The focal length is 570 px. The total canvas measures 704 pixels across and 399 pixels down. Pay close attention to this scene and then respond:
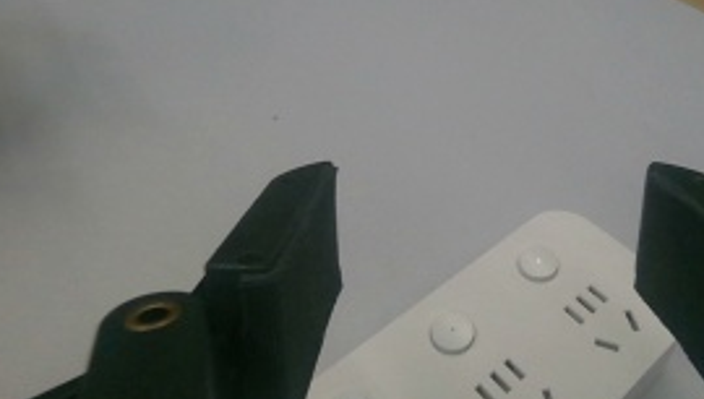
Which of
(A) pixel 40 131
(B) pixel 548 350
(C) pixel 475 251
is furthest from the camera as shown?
(A) pixel 40 131

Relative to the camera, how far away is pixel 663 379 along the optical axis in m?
0.201

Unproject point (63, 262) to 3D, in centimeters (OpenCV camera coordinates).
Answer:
(-12.4, 2.7, 26.7)

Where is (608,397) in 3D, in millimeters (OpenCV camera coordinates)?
(78, 61, 167)

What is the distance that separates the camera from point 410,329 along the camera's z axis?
19.1 centimetres

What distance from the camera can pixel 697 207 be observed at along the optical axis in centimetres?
7.7

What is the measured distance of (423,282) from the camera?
241mm

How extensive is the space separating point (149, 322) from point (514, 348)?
0.458ft

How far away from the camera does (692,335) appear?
0.262ft

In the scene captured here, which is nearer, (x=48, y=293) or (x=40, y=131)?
(x=48, y=293)

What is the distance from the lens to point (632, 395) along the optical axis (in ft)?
0.582

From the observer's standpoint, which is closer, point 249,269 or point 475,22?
point 249,269

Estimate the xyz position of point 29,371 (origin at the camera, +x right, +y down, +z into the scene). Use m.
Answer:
(-0.119, 0.064, 0.233)

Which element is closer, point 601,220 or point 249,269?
point 249,269

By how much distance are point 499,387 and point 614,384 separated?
36 mm

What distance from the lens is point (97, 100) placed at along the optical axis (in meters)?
0.345

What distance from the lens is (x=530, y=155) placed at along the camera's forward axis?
285mm

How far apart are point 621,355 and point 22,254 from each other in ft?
0.826

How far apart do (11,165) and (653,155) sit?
13.02 inches

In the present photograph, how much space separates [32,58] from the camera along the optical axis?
379 millimetres

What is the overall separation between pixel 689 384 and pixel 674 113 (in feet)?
0.530

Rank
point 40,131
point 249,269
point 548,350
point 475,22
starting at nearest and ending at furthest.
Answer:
point 249,269 → point 548,350 → point 40,131 → point 475,22

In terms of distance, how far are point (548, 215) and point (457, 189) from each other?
65mm
